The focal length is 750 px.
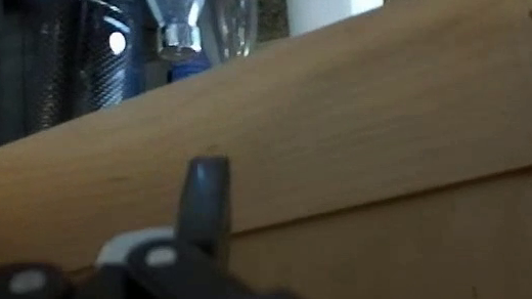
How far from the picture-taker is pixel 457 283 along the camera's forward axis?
0.589ft

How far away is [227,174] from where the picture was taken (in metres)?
0.148

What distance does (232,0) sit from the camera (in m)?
0.975

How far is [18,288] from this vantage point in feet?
0.349

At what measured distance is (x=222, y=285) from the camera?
10.7 cm

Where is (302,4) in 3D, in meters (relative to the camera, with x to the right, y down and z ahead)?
(0.050, -0.200, 1.026)

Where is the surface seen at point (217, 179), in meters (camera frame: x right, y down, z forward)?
(-0.009, 0.006, 0.145)

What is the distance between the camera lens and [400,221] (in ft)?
0.619

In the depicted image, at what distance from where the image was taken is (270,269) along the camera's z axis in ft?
0.668

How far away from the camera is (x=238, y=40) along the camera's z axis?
0.967 metres

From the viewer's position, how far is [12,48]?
2.246 ft
